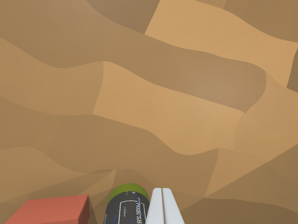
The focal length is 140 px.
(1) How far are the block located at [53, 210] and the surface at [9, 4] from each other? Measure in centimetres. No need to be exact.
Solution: 22
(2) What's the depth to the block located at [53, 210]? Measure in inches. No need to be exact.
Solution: 6
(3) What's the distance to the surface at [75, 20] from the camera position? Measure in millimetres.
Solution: 148
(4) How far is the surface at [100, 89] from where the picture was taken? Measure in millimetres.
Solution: 160
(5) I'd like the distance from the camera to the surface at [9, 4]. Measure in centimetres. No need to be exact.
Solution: 14
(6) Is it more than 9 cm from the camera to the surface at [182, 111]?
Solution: Yes.
